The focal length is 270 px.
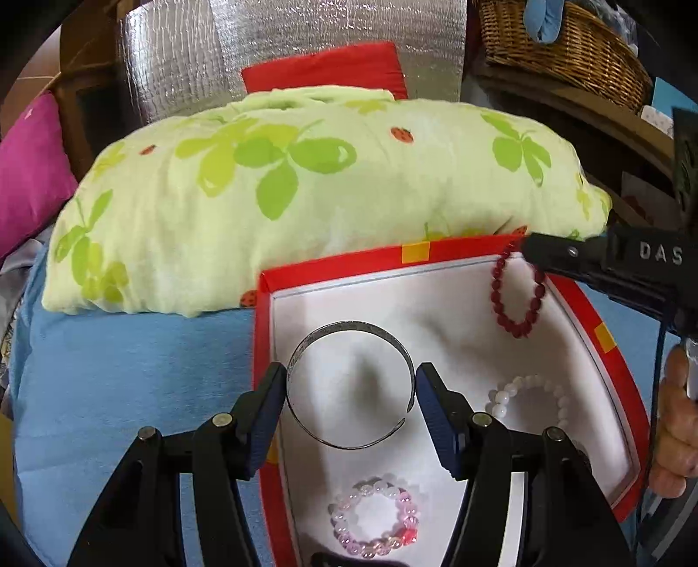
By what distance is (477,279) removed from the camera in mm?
215

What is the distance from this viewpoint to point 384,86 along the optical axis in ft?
1.67

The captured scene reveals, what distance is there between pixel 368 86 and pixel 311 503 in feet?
2.46

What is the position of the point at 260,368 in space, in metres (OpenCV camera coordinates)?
(-0.053, 0.041, 0.151)

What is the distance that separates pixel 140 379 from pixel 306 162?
21.7 centimetres

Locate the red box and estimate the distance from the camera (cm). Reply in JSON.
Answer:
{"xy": [436, 252], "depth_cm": 21.8}

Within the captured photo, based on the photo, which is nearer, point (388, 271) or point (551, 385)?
point (551, 385)

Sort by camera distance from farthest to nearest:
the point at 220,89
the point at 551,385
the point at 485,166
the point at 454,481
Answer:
the point at 220,89, the point at 485,166, the point at 551,385, the point at 454,481

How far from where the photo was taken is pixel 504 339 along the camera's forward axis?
0.578 ft

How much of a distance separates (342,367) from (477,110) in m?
0.29

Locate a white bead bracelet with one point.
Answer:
[530, 395]

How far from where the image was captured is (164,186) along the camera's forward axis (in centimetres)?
16.1

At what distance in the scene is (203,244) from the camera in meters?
0.17

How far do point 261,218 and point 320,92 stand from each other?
1.372 feet

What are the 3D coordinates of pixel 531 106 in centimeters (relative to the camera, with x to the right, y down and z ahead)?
(61.8, -65.5, 56.4)

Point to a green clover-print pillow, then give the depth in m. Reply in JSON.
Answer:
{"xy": [306, 188], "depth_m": 0.171}

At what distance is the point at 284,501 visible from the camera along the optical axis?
112mm

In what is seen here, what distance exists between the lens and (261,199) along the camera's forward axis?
170 mm

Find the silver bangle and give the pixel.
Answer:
(349,384)

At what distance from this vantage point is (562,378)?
0.491 ft

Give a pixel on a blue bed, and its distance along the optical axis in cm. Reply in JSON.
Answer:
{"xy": [131, 362], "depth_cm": 17.7}

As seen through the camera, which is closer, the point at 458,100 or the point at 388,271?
the point at 388,271

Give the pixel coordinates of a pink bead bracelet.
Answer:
[374,518]
